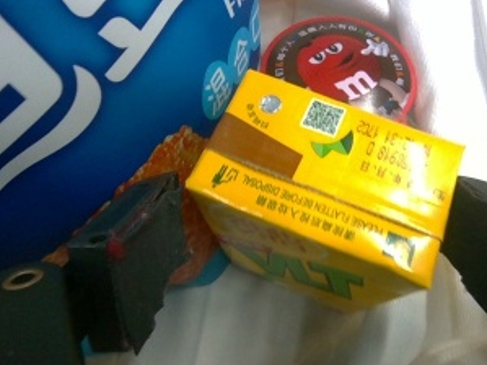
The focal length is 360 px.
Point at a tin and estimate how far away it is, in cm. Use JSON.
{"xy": [337, 62], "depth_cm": 14.3}
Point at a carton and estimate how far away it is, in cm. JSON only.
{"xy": [326, 209], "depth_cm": 8.9}
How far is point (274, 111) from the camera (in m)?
0.098
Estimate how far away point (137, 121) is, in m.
0.083
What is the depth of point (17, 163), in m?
0.063
